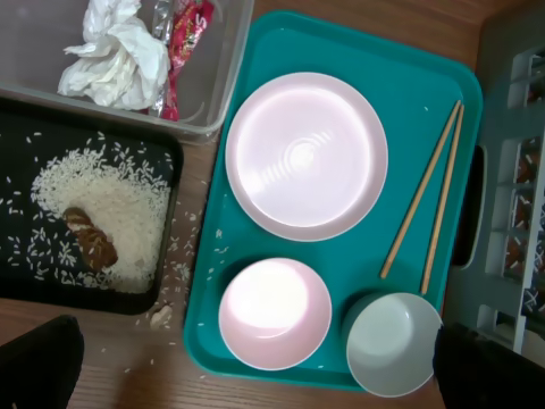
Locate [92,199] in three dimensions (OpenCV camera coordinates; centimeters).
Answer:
(-18.8, -0.5, 37.7)

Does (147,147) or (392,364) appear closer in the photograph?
(147,147)

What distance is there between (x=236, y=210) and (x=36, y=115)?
227mm

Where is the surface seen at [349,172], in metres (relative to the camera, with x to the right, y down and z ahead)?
(0.089, -0.038, 0.436)

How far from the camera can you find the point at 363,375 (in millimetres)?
427

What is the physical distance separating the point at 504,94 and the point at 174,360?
48.5 cm

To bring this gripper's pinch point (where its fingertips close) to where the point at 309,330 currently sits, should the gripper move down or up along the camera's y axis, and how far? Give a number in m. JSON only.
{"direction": "down", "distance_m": 0.105}

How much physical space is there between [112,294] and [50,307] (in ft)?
0.22

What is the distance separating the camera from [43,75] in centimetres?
36.5

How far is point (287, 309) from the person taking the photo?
0.42m

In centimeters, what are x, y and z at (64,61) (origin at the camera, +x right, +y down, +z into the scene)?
(-21.4, -14.6, 36.8)

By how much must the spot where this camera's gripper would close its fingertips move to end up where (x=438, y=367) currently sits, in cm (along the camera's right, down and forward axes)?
(4.7, 0.8, 0.1)

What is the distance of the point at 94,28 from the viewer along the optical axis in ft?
1.11

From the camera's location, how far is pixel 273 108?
0.41m

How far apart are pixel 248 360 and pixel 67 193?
0.840 feet

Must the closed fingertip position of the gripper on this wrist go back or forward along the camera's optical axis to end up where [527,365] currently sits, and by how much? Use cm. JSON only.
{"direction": "back", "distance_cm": 2.5}

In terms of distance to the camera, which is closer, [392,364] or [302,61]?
[302,61]

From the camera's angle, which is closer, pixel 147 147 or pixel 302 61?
pixel 147 147

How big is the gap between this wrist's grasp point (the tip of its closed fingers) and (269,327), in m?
0.35

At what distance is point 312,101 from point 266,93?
5.7 cm

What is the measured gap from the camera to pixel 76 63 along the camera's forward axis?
34.5 centimetres

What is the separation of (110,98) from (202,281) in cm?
21.4

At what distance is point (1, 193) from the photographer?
1.190ft

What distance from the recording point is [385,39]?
446 mm

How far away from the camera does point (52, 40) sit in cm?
36.5
